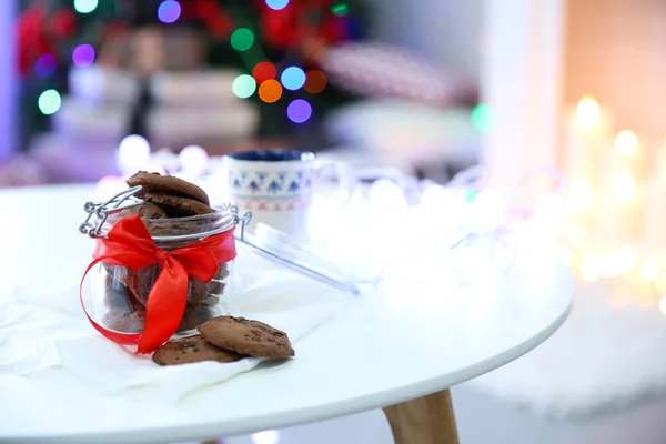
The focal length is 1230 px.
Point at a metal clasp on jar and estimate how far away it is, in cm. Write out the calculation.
Position in the image: (108, 210)
Edge pixels: (79, 230), (142, 188)
Size in pixels = sqrt((142 - 79)^2 + (230 - 188)^2) = 76 px
True size ≈ 5.3 cm
Depth = focal length * true size / size in pixels = 1230 * 5.3 / 76 = 85.8 cm
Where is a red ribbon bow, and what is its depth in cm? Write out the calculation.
Position in the image: (169, 279)
Edge pixels: (99, 331), (232, 229)
Size in pixels = sqrt((232 - 99)^2 + (331 - 229)^2) = 168 px
True size ≈ 11.2 cm
Depth = focal length * true size / size in pixels = 1230 * 11.2 / 168 = 82.0 cm
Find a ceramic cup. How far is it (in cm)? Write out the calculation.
Position in the image: (278, 187)
Edge pixels: (228, 181), (350, 187)
Size in pixels = sqrt((350 - 228)^2 + (187 - 181)^2) = 122 px
True size ≈ 10.2 cm
Depth = focal length * true size / size in pixels = 1230 * 10.2 / 122 = 102.8 cm
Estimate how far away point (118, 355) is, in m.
0.81
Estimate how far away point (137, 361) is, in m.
0.81
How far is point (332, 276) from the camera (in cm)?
95.3
